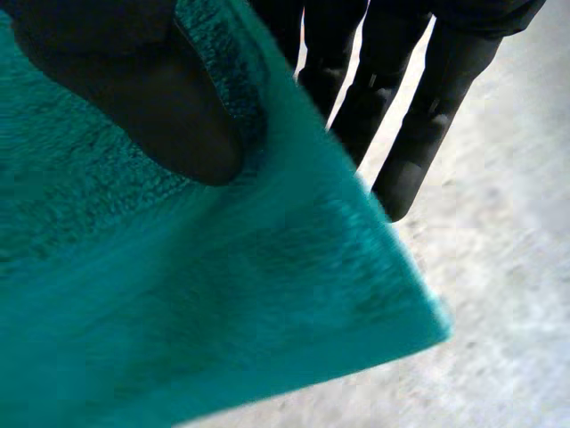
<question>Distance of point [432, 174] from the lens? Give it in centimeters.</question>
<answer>70.4 centimeters</answer>
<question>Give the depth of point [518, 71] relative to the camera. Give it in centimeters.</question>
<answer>83.8 centimeters</answer>
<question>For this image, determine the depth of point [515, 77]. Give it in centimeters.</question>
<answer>83.1 centimeters</answer>
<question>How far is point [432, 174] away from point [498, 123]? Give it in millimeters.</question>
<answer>236 millimeters</answer>
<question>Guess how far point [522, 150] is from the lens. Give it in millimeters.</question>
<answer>788 millimeters</answer>
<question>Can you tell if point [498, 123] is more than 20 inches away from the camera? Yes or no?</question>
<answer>Yes</answer>
